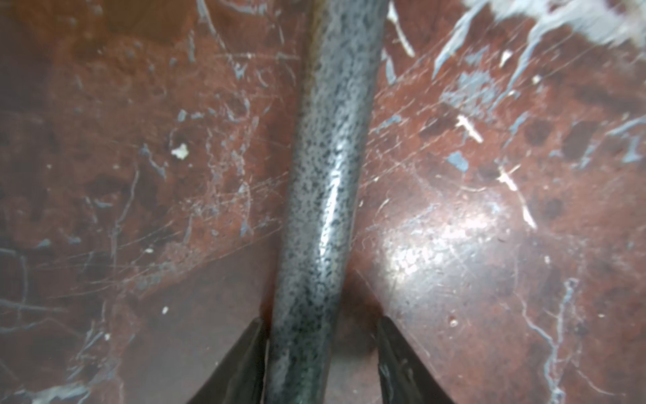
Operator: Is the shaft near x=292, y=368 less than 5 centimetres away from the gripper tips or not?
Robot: yes
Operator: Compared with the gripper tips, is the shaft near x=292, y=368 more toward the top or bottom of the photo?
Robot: bottom
